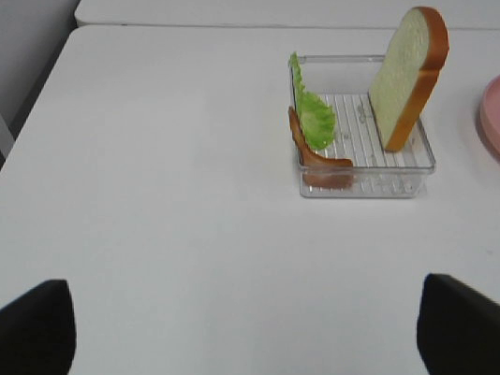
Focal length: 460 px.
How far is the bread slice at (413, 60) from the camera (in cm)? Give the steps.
Actual size ≈ 14.3 cm
Edges: (380, 136), (435, 10)
Size in the image = √((435 - 380)² + (136 - 10)²) = 137 px
Depth = focal length · actual size / size in the image = 460 · 14.3 / 137 = 48.0 cm
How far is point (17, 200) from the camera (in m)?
0.482
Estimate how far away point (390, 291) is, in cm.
41.3
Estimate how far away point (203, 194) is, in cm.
48.7
